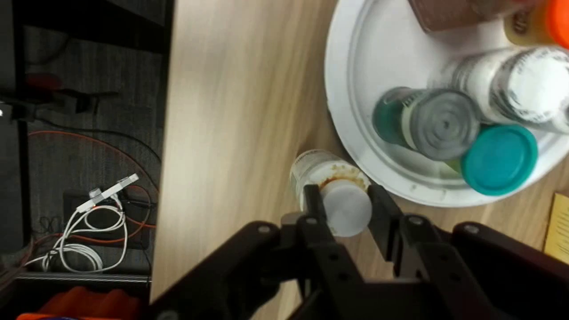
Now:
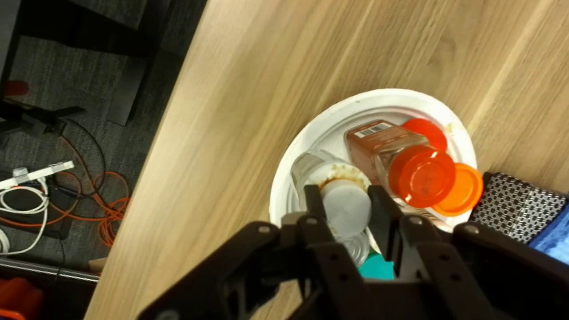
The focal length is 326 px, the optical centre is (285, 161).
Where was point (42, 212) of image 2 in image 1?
[121, 227]
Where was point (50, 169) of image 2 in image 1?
[119, 185]
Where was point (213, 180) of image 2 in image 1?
[252, 90]
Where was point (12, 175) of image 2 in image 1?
[89, 197]
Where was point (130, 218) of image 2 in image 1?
[169, 157]
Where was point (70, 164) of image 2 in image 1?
[135, 177]
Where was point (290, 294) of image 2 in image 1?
hidden
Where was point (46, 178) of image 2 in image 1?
[118, 194]
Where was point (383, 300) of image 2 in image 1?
on the gripper
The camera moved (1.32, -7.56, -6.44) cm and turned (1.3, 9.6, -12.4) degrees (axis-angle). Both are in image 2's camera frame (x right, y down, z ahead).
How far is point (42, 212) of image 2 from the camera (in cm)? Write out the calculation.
In image 1: (121, 227)
Lens distortion: small
Without the rotation = (121, 227) rotated by (-1.3, -9.6, 12.4) degrees = (32, 195)
Shift in y = 195 - 212 = -17 px
Pixels from centre = 195 - 161 = 34 px
Depth = (focal length * move down - pixels from centre * move ahead) / shift = (326 * (-7.56) - 34 * (-6.44)) / (-17) = (-2464.56 - (-218.96)) / (-17) = -2245.6 / (-17) = 132.1 cm
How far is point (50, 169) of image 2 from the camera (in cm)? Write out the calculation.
In image 1: (119, 185)
Lens distortion: small
Without the rotation = (119, 185) rotated by (-1.3, -9.6, 12.4) degrees = (41, 149)
Shift in y = 149 - 169 = -20 px
Pixels from centre = 149 - 161 = -12 px
Depth = (focal length * move down - pixels from centre * move ahead) / shift = (326 * (-7.56) - (-12) * (-6.44)) / (-20) = (-2464.56 - 77.28) / (-20) = -2541.84 / (-20) = 127.1 cm
